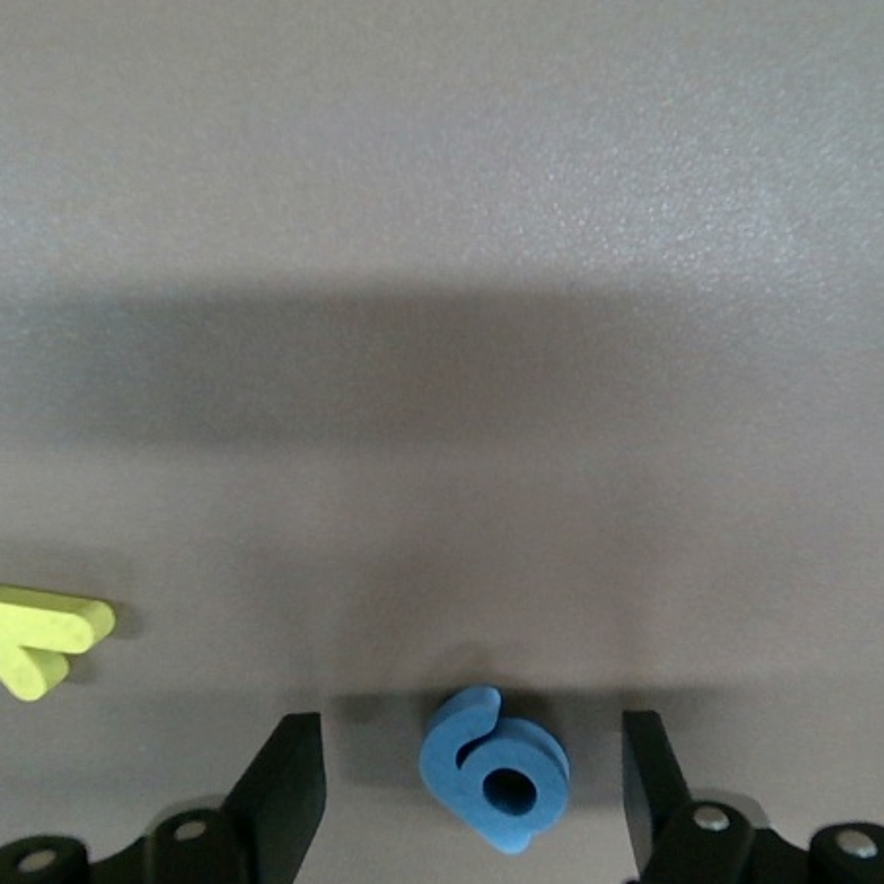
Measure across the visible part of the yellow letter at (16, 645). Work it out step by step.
Real span ≈ 2.1 cm
Edges: (13, 694), (21, 589)
Span in pixels = √((21 - 13)² + (694 - 589)²) = 105 px
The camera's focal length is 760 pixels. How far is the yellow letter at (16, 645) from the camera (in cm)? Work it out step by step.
Depth = focal length · real span / span in pixels = 760 · 2.1 / 105 = 15.2 cm
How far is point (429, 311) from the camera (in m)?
0.138
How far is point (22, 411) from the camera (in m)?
0.144
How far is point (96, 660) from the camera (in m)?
0.156
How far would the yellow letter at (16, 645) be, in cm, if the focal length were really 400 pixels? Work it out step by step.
Depth = focal length · real span / span in pixels = 400 · 2.1 / 105 = 8.0 cm
